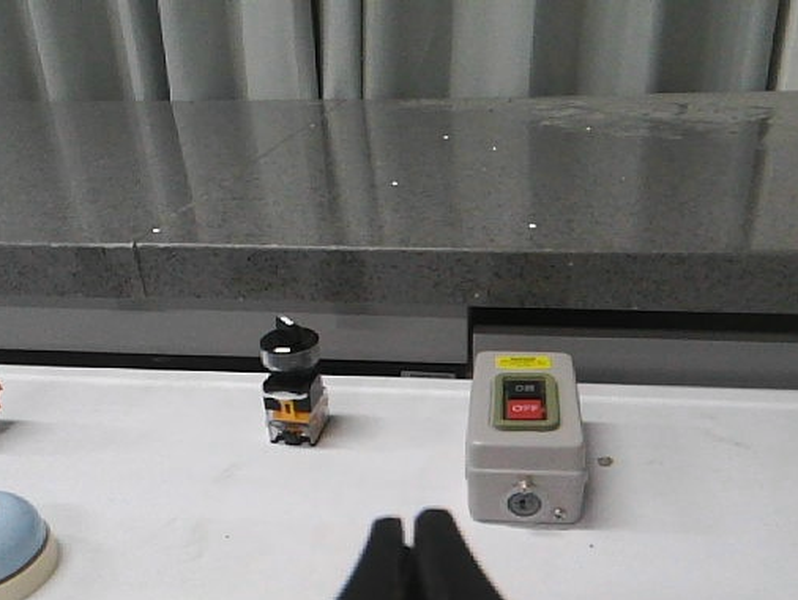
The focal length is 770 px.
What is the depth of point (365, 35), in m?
1.040
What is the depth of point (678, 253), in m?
0.469
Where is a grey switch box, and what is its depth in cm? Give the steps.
Pixel: (527, 472)
Opposite edges: (467, 438), (582, 438)
Span in the image = 582 - 467 = 115 px
True span ≈ 5.5 cm
Distance = focal length × true span / span in the image = 770 × 5.5 / 115 = 36.8 cm
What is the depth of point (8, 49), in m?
1.164
